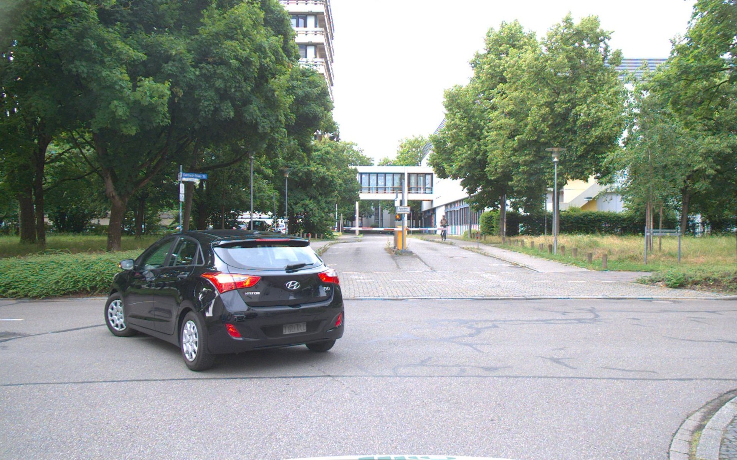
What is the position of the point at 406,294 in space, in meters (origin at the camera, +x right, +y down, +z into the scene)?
(0.75, 1.54, 14.66)

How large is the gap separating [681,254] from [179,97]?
18.7m

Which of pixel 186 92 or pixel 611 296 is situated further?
pixel 186 92

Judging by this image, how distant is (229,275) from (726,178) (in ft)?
111

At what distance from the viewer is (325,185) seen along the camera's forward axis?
5041 centimetres

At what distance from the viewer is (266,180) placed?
153ft

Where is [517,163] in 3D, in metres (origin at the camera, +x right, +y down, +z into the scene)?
(7.87, -3.32, 34.10)

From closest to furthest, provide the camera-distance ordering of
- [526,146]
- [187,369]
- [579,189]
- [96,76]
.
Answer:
1. [187,369]
2. [96,76]
3. [526,146]
4. [579,189]

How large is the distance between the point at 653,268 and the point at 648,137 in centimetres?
599

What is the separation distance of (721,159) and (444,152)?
653 inches

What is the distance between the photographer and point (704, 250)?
2428 cm

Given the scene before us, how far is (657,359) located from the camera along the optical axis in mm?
7365

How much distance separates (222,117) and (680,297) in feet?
45.5

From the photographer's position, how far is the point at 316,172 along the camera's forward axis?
4693 centimetres

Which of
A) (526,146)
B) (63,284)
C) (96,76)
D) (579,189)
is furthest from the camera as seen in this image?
(579,189)

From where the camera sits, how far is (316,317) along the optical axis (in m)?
6.59

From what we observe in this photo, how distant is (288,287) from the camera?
6452 millimetres

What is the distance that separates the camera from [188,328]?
684 centimetres

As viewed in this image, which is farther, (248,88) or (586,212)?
(586,212)

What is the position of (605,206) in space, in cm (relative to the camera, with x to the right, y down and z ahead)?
(2036, -164, 5451)

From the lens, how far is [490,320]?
10444mm

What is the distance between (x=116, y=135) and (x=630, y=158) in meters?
18.7

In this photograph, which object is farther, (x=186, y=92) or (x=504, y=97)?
(x=504, y=97)
